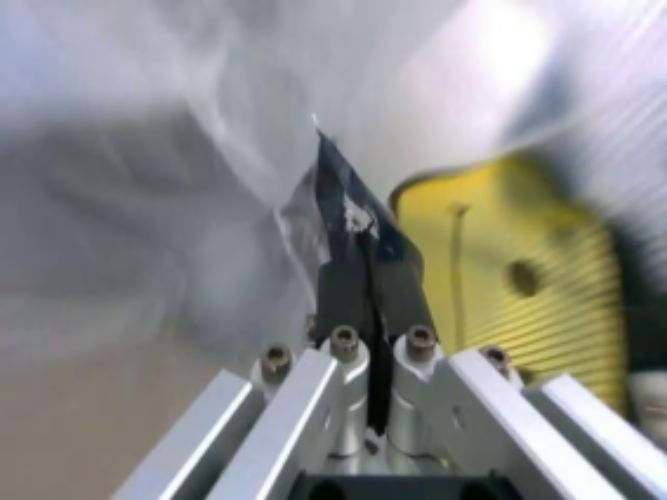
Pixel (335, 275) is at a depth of 120 millimeters.
